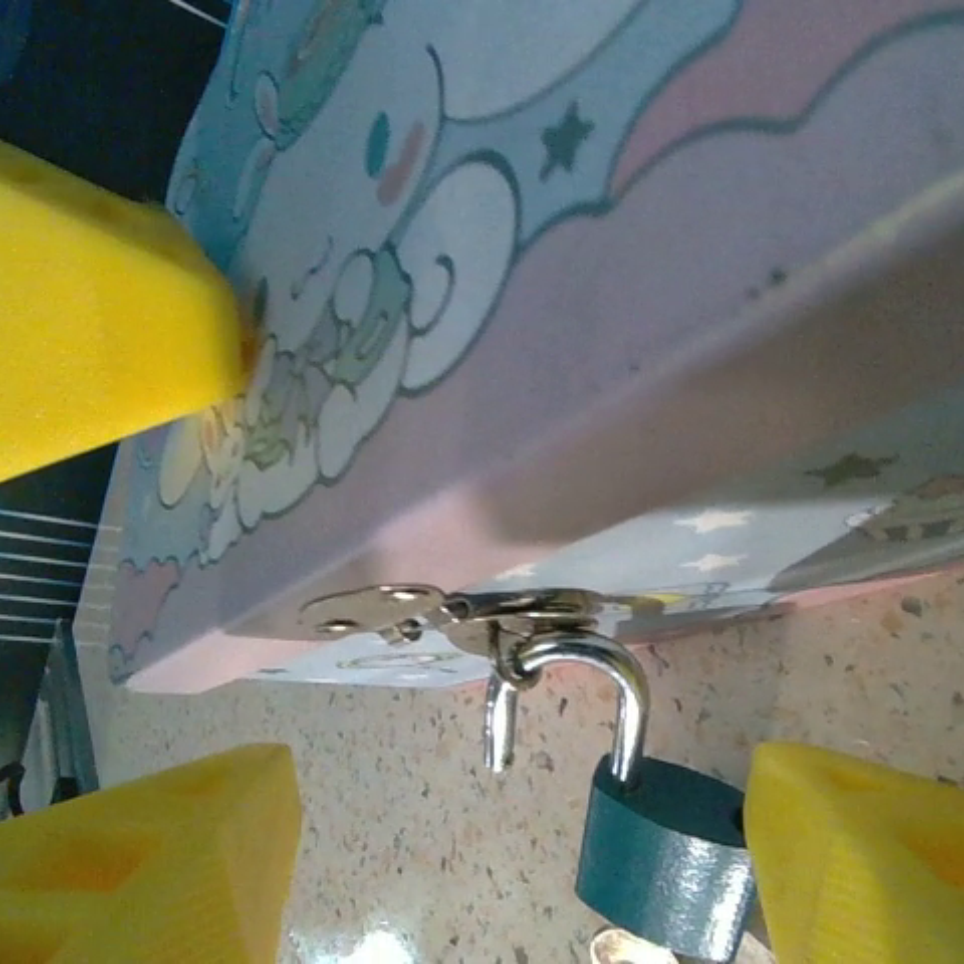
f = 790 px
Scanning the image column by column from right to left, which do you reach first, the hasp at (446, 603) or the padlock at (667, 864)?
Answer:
the padlock
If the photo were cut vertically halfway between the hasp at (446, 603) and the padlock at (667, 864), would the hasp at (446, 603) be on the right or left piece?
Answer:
left
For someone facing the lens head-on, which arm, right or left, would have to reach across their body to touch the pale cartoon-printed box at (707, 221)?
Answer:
right
